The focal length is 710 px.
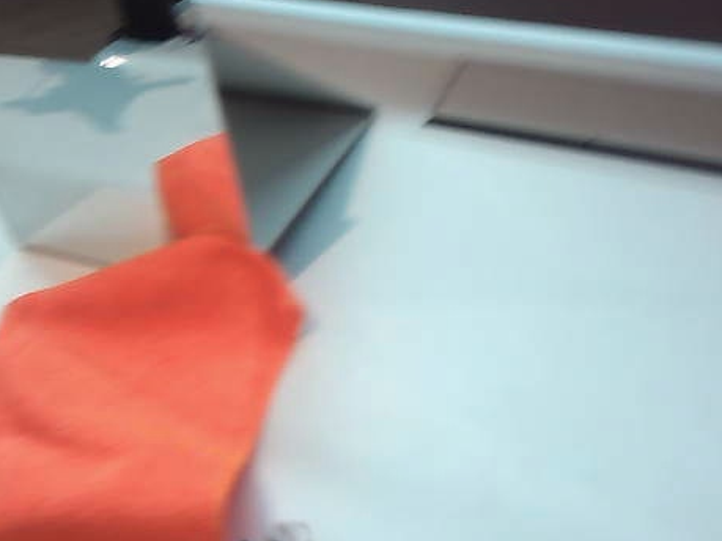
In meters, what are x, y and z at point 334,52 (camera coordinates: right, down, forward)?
(-0.024, -0.196, 0.647)

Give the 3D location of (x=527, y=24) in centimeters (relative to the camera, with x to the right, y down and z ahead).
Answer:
(13.6, -20.2, 59.7)

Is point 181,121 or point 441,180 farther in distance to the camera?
point 441,180

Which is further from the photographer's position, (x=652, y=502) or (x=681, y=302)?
(x=681, y=302)

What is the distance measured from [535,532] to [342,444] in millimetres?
101

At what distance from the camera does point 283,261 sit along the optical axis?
18.24 inches

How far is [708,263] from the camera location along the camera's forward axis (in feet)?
1.415

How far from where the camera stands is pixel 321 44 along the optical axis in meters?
0.658

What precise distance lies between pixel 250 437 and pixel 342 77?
35.6 cm

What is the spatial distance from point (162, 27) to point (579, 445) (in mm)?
279

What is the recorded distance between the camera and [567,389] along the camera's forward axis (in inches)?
14.87

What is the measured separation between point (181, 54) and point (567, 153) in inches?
11.62

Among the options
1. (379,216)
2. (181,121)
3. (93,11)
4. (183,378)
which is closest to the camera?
(93,11)

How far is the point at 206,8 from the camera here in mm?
736

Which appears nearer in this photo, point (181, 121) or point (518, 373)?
point (181, 121)

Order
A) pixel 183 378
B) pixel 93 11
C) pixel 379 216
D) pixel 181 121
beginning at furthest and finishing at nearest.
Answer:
pixel 379 216 > pixel 183 378 > pixel 181 121 > pixel 93 11

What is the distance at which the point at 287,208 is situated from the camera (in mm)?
469

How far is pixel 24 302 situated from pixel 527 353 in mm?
280

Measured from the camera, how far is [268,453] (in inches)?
14.36

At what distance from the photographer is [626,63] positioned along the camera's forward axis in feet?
1.910

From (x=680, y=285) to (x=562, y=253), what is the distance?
6.7 cm

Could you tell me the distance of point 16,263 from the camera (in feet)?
1.587

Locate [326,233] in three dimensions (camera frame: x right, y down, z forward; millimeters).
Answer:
(-23, -25, 479)
